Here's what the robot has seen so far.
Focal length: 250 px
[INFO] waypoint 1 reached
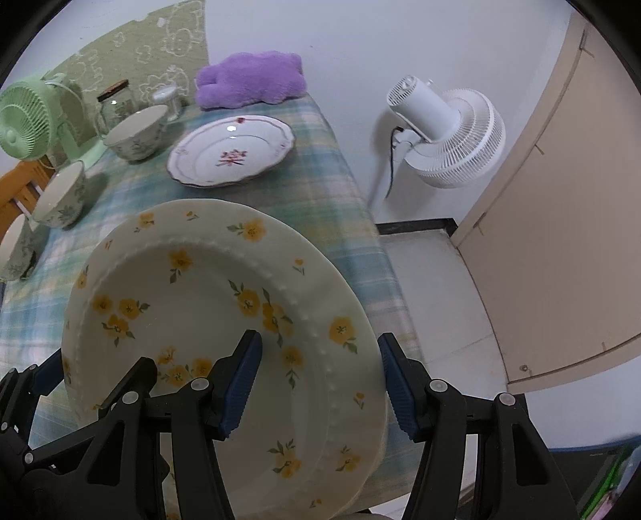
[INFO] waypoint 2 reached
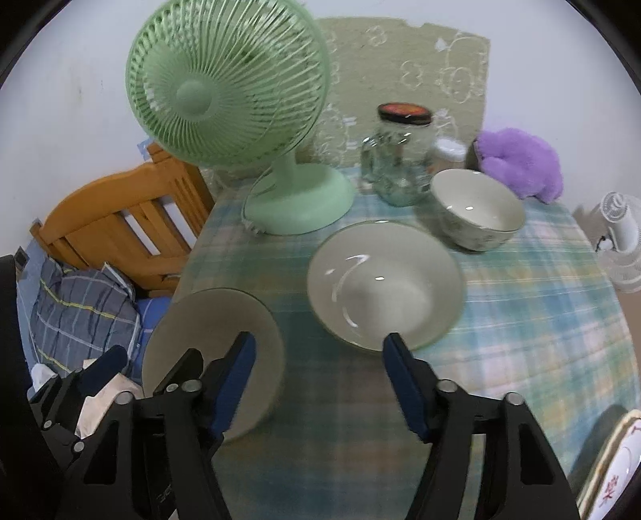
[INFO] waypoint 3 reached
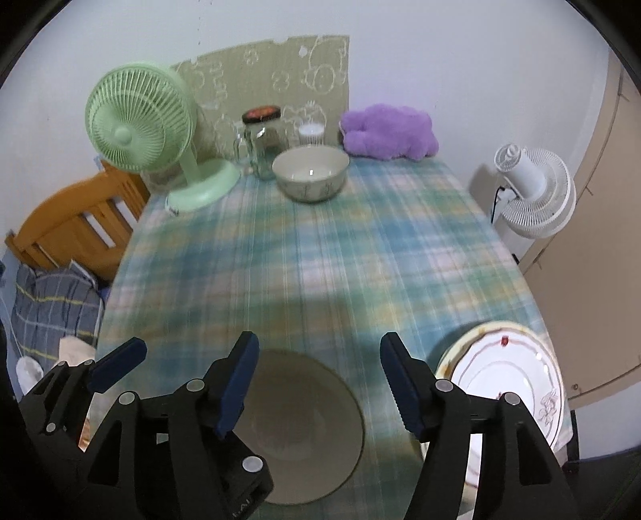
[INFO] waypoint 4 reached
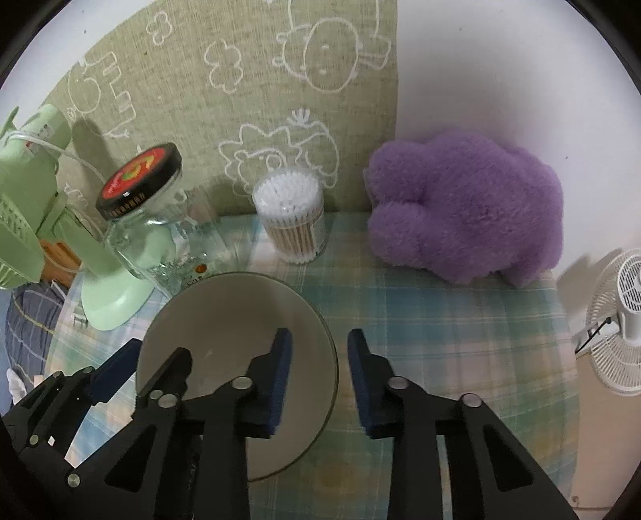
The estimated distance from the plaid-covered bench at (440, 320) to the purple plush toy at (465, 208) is 95 millimetres.
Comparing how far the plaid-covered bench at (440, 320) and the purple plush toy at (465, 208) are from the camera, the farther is the plaid-covered bench.
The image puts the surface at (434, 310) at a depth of 197 millimetres.
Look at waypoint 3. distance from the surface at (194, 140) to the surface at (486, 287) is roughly 658 millimetres
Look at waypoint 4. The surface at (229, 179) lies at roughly 253 millimetres from the camera.
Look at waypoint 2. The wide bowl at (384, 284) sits 233 millimetres from the camera.
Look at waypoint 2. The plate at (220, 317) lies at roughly 191 millimetres from the camera.
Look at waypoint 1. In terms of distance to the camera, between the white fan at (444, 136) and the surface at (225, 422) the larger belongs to the white fan at (444, 136).
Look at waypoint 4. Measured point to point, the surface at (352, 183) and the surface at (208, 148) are 159 millimetres apart.
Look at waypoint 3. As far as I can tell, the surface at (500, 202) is 540 millimetres from the camera.
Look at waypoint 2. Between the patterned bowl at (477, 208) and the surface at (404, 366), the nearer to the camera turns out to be the surface at (404, 366).
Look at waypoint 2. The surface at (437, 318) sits 177 millimetres from the camera.
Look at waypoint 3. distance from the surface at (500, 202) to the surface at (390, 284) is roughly 526 millimetres
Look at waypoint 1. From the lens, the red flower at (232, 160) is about 303 millimetres away.
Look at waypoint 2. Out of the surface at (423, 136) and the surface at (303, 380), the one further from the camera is the surface at (423, 136).
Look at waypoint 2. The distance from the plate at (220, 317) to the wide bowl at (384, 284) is 154 millimetres.
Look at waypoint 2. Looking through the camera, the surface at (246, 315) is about 182 millimetres away.
